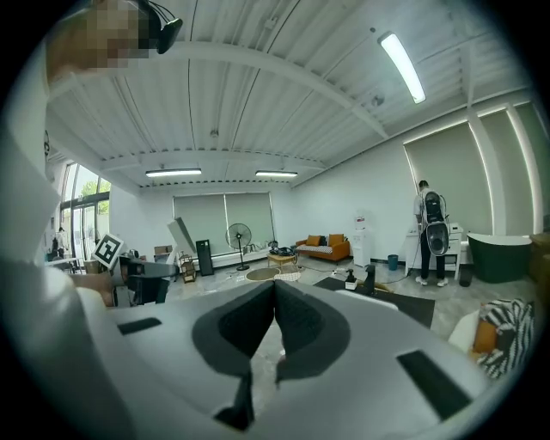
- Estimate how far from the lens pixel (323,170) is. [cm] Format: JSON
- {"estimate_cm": 358}
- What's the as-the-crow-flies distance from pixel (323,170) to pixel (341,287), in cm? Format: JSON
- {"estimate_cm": 350}
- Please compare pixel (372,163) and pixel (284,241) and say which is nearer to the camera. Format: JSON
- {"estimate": "pixel (372,163)"}
